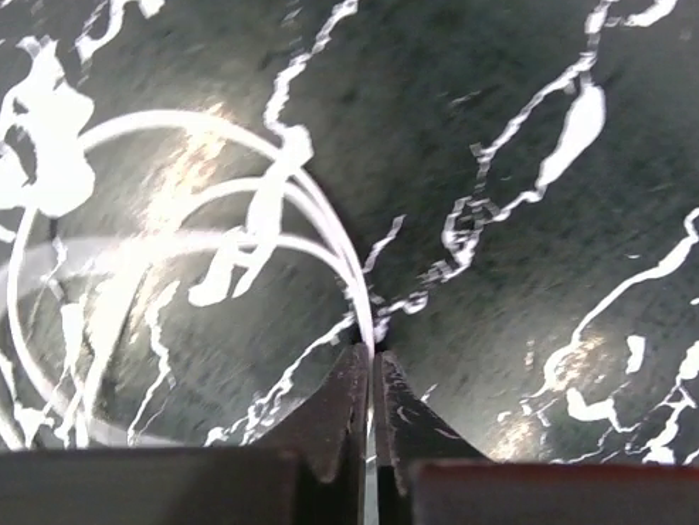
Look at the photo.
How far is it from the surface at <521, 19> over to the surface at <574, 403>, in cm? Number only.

10.4

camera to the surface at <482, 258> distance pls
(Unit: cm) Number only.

14.5

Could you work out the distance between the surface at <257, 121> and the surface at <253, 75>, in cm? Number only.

1.0

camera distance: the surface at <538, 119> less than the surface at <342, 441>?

No

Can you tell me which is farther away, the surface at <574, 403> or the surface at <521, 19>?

surface at <574, 403>

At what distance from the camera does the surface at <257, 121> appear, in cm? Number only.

13.7

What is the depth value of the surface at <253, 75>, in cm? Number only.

13.5

